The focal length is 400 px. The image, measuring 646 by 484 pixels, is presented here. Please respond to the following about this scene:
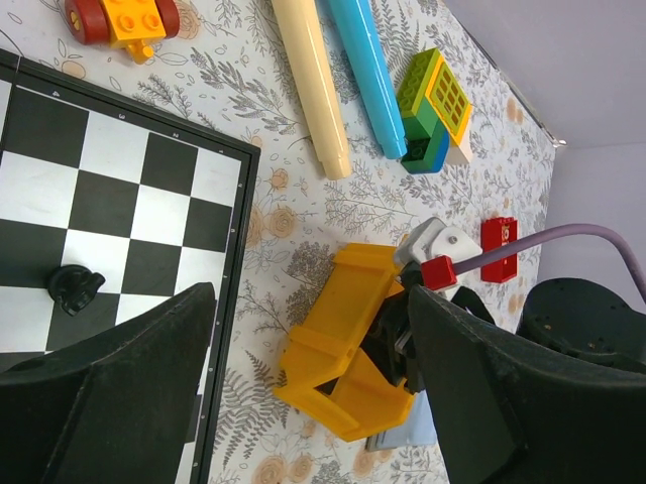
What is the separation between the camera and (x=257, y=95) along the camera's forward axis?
1.096 feet

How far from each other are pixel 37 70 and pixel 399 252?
0.783 ft

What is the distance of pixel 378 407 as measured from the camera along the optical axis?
38.9 cm

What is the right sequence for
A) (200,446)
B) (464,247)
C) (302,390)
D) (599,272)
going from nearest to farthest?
(464,247), (200,446), (302,390), (599,272)

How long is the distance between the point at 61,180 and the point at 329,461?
0.37m

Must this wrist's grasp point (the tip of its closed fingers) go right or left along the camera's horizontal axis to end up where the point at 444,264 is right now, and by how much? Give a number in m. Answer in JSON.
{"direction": "right", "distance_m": 0.083}

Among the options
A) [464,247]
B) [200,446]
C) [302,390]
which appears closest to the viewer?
[464,247]

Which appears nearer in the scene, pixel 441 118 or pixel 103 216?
pixel 103 216

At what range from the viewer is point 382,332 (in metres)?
0.32

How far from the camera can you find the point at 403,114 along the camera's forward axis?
0.44 metres

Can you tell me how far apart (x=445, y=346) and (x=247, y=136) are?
269 mm

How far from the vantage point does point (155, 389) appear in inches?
3.70

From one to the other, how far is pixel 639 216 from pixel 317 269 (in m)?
0.75

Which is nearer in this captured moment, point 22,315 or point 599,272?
point 22,315

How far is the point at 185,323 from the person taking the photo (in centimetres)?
11.4

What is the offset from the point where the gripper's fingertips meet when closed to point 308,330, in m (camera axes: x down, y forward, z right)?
(0.059, 0.208, -0.005)

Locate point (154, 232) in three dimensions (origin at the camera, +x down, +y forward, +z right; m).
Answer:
(-0.009, 0.262, -0.107)

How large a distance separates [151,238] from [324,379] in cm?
17.3

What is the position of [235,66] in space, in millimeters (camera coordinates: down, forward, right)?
(-145, 318, -65)

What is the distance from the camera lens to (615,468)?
0.171 ft

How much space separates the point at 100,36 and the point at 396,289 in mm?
297

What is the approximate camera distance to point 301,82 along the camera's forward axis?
1.127 feet

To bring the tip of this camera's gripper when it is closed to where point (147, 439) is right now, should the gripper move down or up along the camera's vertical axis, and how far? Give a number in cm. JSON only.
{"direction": "down", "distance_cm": 2.6}

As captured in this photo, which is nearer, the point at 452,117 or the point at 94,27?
the point at 94,27

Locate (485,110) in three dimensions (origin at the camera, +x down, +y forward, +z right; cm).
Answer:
(-21.3, 61.9, 26.7)

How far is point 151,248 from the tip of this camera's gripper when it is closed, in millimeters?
156

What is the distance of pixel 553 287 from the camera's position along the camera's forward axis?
0.24 metres
